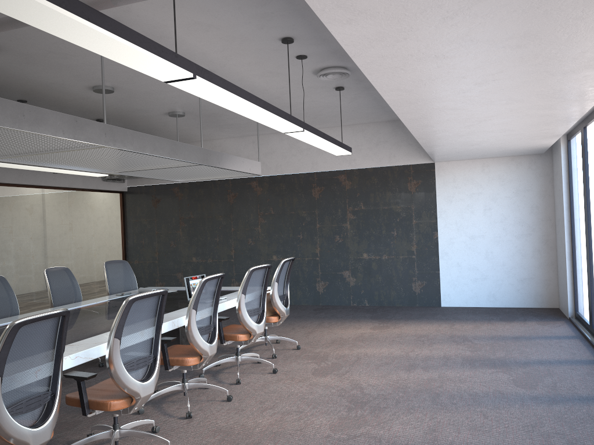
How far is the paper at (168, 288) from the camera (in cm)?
679.3
